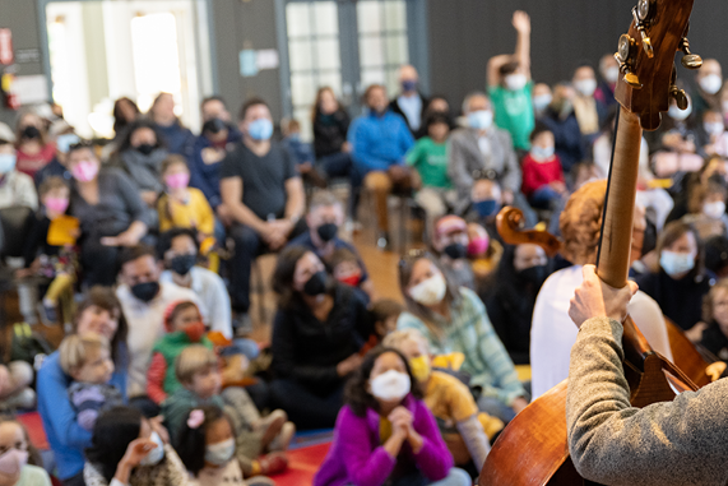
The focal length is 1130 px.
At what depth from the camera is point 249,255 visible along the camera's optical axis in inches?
288

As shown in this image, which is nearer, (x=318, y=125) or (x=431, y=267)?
(x=431, y=267)

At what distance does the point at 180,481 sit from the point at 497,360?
1.81 meters

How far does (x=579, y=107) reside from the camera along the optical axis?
10.2 m

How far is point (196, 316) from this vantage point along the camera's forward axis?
16.5 feet

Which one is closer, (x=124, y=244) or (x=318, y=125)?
(x=124, y=244)

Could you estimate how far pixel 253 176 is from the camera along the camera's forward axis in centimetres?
754

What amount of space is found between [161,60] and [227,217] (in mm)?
5286

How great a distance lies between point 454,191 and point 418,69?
4.50m

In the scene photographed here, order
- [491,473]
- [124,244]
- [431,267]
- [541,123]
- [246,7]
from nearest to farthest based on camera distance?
[491,473]
[431,267]
[124,244]
[541,123]
[246,7]

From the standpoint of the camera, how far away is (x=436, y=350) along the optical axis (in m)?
5.20

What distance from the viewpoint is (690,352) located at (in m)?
2.61

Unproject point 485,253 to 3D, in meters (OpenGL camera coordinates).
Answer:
(0.71, -0.06, -6.58)

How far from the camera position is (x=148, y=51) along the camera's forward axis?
12.4 metres

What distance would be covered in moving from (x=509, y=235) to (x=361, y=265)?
3550 millimetres

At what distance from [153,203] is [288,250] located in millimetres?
2055

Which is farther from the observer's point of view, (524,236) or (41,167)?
(41,167)

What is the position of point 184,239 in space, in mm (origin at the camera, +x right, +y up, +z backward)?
(-976, 21, -6151)

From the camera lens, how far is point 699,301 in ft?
18.6

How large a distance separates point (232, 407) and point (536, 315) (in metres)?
2.56

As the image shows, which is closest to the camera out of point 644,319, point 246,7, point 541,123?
point 644,319

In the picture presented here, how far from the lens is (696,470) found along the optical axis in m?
1.43

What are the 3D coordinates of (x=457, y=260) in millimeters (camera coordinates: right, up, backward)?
(501, -96, -6062)
